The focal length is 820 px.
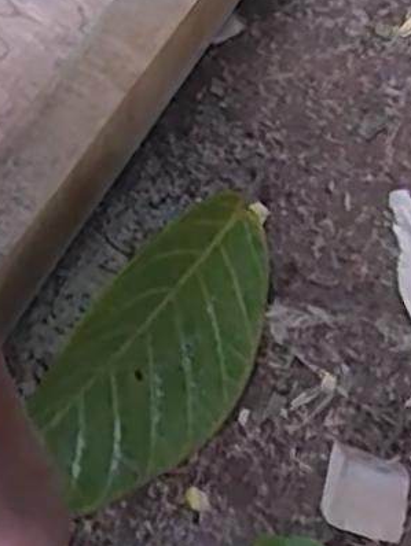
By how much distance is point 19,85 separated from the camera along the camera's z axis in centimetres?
46.5

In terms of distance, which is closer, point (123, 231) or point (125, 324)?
point (125, 324)

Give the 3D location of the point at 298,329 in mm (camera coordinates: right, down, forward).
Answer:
(50, 30, 441)

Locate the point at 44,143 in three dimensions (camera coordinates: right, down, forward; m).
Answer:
(-0.076, -0.062, 0.385)

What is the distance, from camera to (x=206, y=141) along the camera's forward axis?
1.588ft

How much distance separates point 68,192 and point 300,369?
152 millimetres

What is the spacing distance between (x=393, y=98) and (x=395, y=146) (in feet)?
0.111

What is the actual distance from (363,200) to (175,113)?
12.4cm

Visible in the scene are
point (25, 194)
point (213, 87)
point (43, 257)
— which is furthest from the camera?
point (213, 87)

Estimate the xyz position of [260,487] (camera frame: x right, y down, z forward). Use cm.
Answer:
(2.7, 10.6, 41.6)

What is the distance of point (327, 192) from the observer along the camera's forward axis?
1.556 ft

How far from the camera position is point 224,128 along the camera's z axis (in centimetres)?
48.7

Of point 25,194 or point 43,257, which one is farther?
point 43,257

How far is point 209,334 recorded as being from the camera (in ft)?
1.409

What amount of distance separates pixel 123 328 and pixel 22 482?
0.125m

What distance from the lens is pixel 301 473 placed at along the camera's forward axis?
1.373 ft

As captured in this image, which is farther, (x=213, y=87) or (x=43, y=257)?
(x=213, y=87)

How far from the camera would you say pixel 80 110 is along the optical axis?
1.289ft

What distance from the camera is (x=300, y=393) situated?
1.416ft

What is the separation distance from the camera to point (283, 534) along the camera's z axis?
40.8 cm

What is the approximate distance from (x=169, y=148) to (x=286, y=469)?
19.2 cm

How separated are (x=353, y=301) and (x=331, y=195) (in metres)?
0.065

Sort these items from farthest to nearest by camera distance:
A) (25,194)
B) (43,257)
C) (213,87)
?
(213,87) → (43,257) → (25,194)
